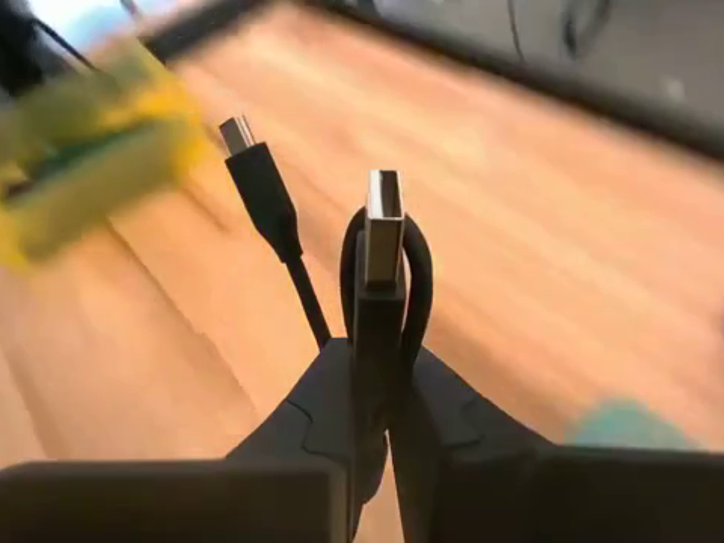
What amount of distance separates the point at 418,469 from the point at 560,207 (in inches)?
14.77

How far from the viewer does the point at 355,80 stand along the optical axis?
55.8 cm

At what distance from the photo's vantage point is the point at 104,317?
1.329ft

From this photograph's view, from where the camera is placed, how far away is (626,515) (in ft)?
0.124

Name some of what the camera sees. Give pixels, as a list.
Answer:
- black USB cable (380, 266)

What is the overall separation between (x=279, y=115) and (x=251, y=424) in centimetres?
35.0

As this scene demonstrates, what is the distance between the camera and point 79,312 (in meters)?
0.412

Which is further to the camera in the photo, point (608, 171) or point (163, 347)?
point (608, 171)

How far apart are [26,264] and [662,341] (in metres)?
0.533

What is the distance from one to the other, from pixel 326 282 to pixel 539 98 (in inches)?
11.14

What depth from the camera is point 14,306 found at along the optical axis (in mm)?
427

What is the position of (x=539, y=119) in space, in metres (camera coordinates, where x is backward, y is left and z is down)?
(-0.473, -0.164, -0.142)

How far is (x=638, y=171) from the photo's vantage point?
0.419 m

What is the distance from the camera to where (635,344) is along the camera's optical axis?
1.086ft

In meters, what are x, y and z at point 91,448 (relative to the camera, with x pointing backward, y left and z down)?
(-0.335, 0.195, 0.128)

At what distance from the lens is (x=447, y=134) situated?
1.574 ft

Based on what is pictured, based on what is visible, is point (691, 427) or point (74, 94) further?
point (74, 94)

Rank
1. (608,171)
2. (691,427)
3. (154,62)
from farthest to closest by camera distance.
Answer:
(154,62), (608,171), (691,427)
